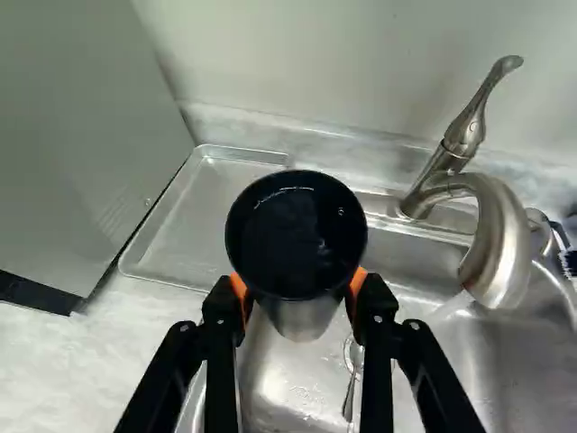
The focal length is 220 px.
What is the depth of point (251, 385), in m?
0.428
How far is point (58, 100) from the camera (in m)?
0.228
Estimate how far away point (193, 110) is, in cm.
45.8
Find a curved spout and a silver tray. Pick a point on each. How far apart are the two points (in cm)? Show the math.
Curved spout: at (496, 265), depth ≈ 17.5 cm
Silver tray: at (177, 248), depth ≈ 38.4 cm
Difference across the image ≈ 37.8 cm
Depth difference = 38.4 − 17.5 = 20.9 cm
Total distance = √(difference across the image² + depth difference²) = √(37.8² + 20.9²) = 43.2 cm
